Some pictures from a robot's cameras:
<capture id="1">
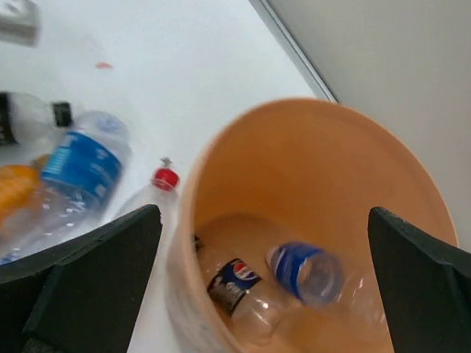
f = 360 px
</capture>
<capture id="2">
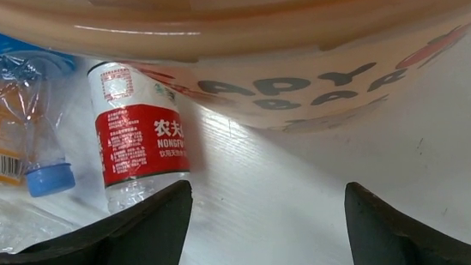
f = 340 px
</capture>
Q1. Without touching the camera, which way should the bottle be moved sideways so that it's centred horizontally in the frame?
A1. right

